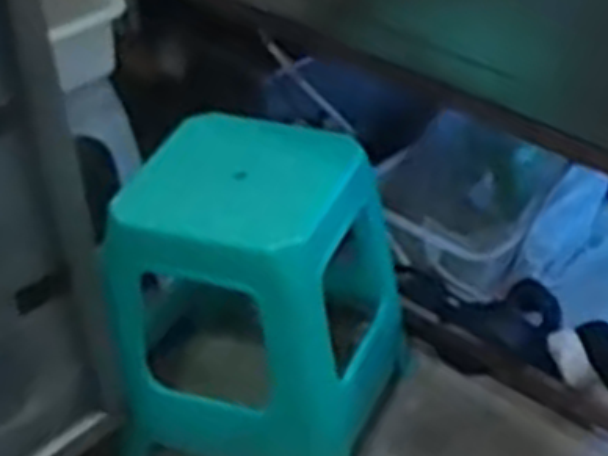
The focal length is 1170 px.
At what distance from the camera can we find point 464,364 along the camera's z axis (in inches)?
69.65

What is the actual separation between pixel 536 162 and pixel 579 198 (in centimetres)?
10.8

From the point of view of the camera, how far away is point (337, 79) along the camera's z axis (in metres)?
2.016

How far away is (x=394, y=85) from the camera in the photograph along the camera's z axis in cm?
203.8

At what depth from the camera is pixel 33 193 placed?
1.444 metres

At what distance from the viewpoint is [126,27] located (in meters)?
2.137

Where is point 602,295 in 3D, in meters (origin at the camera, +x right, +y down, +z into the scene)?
(0.504, 0.114, 1.937)

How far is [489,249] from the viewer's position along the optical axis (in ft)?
6.157

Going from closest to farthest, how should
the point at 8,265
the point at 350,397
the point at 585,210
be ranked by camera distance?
the point at 8,265 < the point at 350,397 < the point at 585,210

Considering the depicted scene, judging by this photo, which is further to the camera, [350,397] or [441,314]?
[441,314]

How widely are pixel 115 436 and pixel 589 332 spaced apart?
68.7cm

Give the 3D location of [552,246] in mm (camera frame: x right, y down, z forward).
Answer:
(428, 33, 1983)

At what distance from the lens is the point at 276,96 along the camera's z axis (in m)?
2.048

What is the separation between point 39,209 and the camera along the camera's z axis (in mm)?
1469

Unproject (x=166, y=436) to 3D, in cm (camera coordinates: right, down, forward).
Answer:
(-18.6, 28.5, 162.6)

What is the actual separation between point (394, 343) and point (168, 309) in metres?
0.390

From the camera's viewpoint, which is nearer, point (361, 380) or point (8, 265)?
point (8, 265)

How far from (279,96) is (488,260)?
47.3 centimetres

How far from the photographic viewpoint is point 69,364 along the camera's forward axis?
1.555 metres

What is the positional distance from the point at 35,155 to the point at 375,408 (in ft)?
2.131

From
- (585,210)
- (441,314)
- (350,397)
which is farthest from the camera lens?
(585,210)

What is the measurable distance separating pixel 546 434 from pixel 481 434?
100 mm
